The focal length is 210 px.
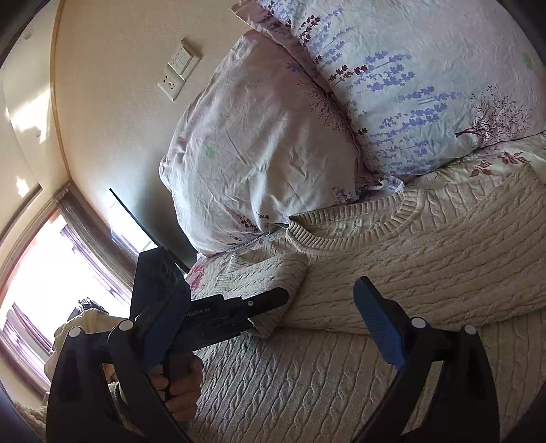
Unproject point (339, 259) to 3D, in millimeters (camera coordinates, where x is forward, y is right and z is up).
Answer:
(242, 80, -46)

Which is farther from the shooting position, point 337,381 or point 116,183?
point 116,183

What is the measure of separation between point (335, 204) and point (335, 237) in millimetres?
51

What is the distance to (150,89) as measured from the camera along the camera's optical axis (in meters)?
0.478

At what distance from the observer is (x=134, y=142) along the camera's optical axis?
0.682 meters

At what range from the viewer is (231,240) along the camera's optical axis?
49.9 cm

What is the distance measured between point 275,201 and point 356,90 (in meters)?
0.213

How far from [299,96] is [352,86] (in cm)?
7.3

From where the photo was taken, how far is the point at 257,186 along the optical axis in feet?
1.126

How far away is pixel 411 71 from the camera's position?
0.141 meters

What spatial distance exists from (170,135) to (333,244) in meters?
0.612

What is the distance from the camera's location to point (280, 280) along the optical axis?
0.795ft

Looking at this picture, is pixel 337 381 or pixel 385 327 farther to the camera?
pixel 337 381

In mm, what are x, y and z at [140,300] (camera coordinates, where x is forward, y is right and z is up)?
(164, -129, -77)

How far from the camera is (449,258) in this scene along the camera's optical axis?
134 mm

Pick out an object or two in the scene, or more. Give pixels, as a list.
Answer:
- flowered bedsheet [495, 160]
- bright window [41, 290]

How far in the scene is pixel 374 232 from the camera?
9.13 inches

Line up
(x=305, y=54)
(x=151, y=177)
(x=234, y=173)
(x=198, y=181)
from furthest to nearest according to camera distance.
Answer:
(x=151, y=177) → (x=198, y=181) → (x=234, y=173) → (x=305, y=54)
